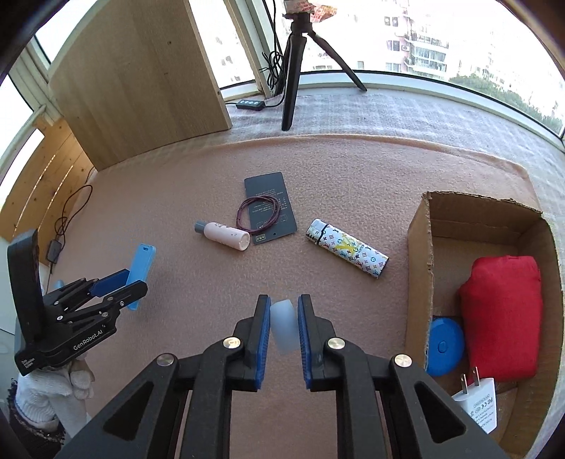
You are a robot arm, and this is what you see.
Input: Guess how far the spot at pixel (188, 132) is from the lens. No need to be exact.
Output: 358 millimetres
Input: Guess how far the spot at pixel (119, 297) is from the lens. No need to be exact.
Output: 158 millimetres
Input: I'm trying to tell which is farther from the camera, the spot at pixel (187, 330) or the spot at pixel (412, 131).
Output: The spot at pixel (412, 131)
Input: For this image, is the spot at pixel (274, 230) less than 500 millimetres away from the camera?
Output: Yes
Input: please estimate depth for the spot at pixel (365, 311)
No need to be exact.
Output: 173 millimetres
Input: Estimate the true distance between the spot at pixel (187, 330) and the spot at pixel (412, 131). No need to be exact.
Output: 396 millimetres
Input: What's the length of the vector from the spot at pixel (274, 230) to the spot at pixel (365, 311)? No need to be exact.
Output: 122 millimetres
